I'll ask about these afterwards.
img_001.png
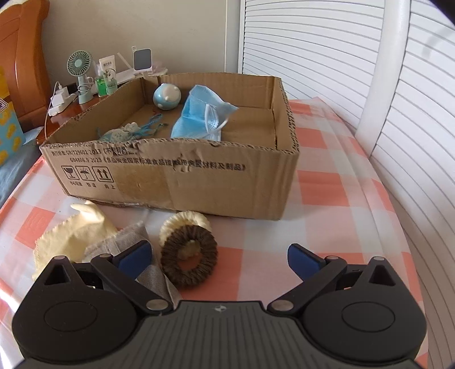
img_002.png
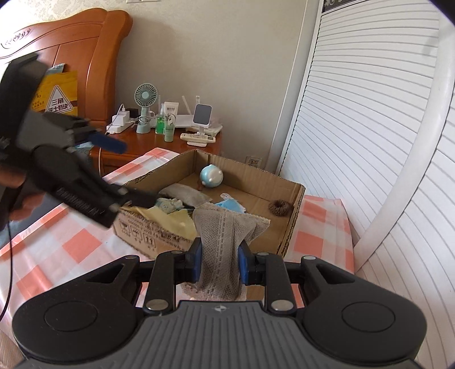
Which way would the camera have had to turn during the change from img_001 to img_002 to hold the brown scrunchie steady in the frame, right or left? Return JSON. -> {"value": "right"}
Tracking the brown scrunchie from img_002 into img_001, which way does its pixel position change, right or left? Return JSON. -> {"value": "left"}
